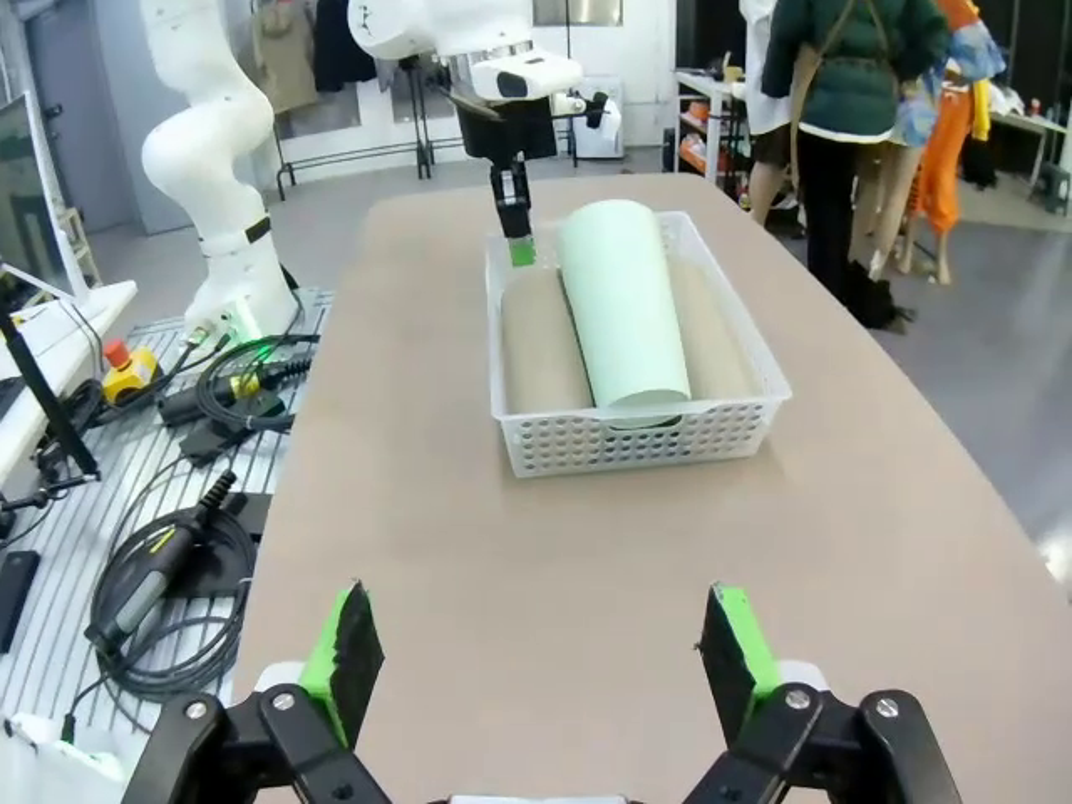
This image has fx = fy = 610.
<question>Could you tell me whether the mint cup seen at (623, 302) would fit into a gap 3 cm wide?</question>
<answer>No</answer>
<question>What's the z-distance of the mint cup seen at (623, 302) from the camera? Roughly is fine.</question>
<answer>42 cm</answer>
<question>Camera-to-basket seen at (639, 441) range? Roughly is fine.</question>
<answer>43 cm</answer>
